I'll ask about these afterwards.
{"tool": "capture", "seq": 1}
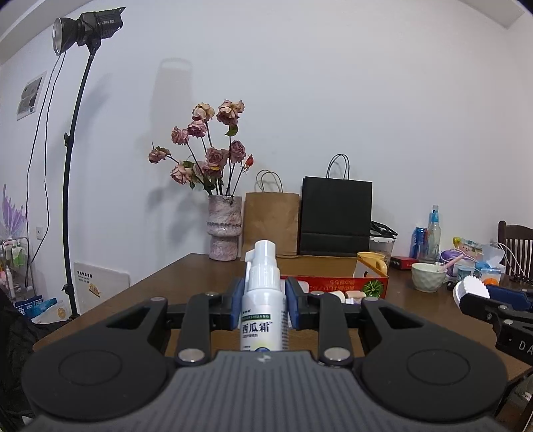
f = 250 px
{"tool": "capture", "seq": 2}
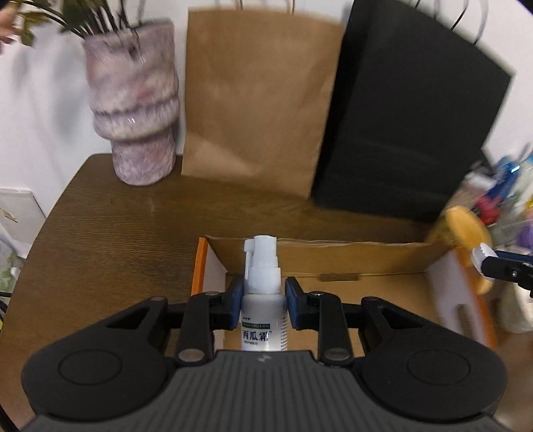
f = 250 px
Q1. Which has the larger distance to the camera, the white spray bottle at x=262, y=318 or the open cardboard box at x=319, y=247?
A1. the open cardboard box

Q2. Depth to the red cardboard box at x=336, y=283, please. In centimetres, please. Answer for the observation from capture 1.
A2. 52.0cm

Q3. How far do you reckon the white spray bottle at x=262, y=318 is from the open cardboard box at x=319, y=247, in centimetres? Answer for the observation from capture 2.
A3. 14.4cm

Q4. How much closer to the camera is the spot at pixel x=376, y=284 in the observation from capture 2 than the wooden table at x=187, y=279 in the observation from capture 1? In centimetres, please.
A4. 36.4cm

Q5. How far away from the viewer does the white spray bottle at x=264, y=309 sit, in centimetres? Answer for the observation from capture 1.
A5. 12.0cm

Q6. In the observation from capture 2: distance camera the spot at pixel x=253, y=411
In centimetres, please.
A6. 4.1cm

